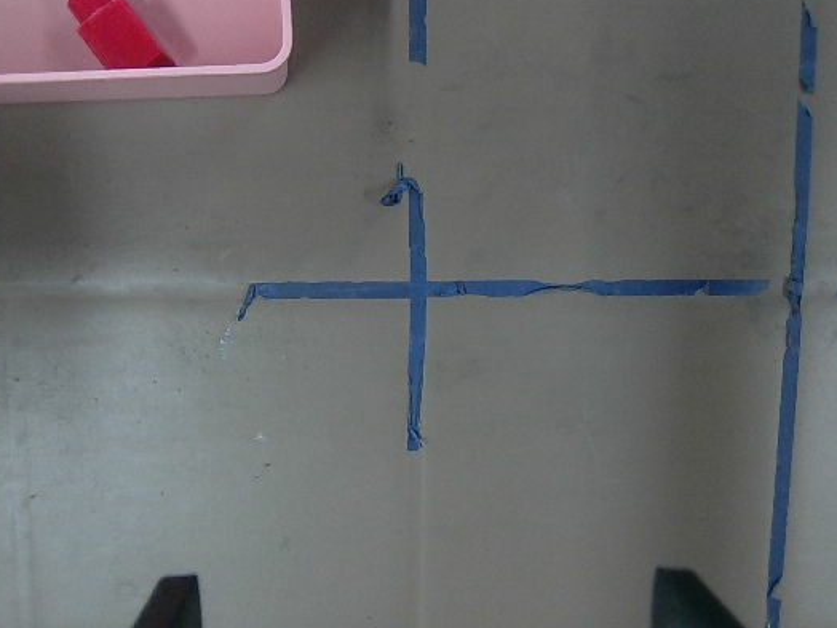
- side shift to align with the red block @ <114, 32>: Left by 6 in
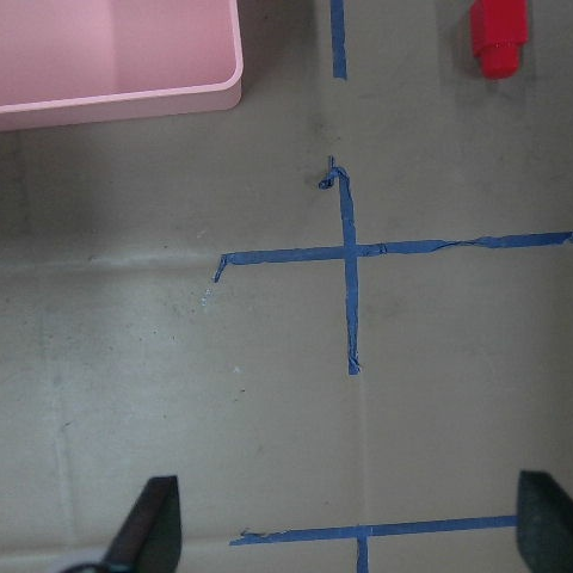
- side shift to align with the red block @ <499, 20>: Right by 5 in
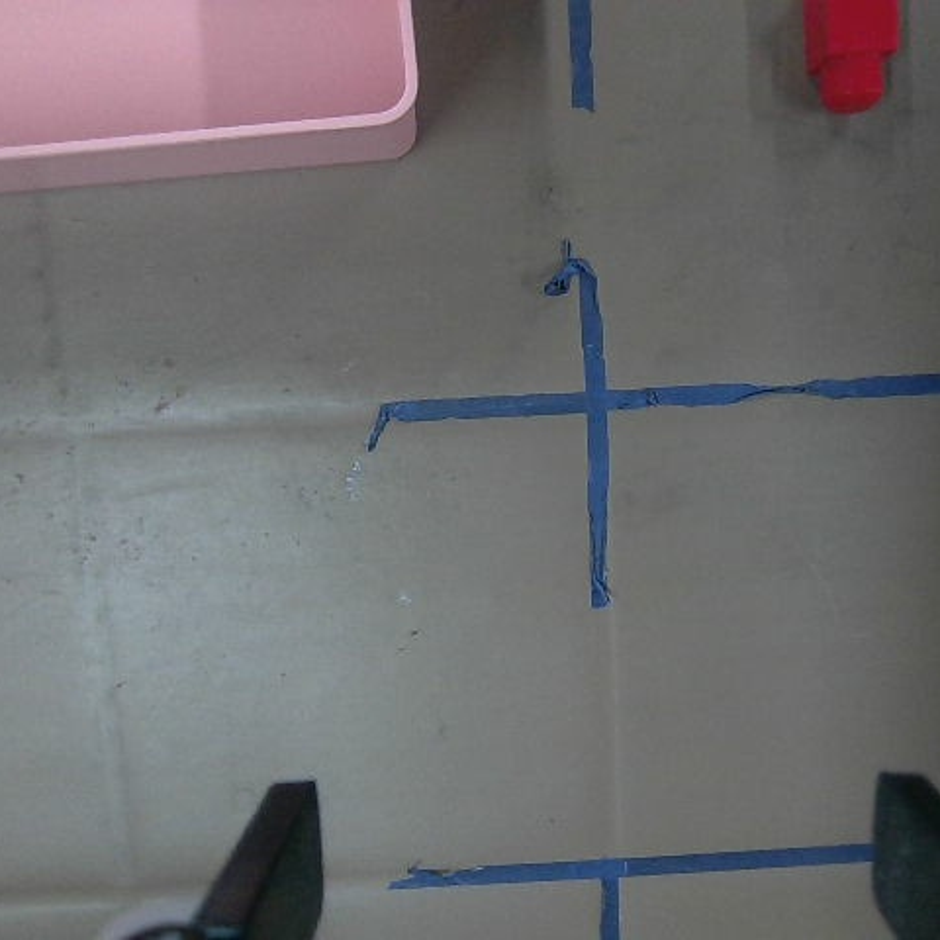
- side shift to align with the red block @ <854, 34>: Right by 5 in
